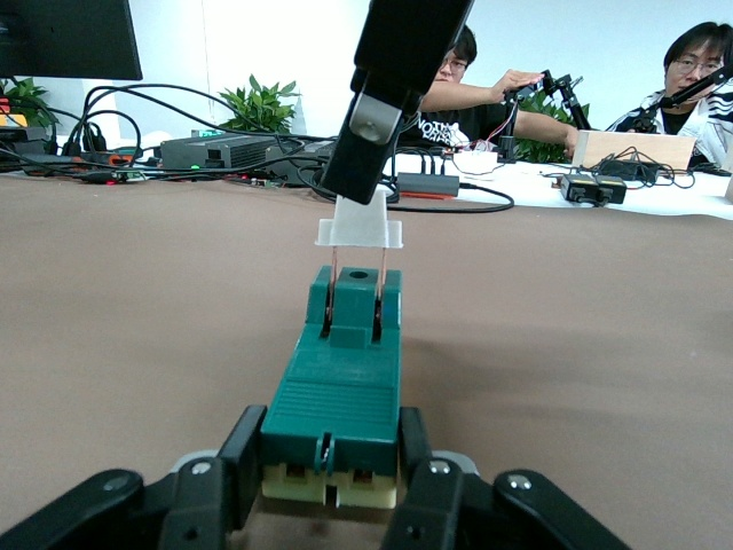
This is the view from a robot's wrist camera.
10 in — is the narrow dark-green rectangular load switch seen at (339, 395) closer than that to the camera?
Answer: yes
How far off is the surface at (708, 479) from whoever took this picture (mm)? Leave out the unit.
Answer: 165
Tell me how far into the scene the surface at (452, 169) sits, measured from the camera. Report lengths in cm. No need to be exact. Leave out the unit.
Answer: 98
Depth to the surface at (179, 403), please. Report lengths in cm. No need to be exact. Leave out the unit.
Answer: 19
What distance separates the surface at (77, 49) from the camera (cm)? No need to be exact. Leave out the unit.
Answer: 75
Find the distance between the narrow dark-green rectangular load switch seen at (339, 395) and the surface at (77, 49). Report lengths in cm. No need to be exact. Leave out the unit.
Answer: 88
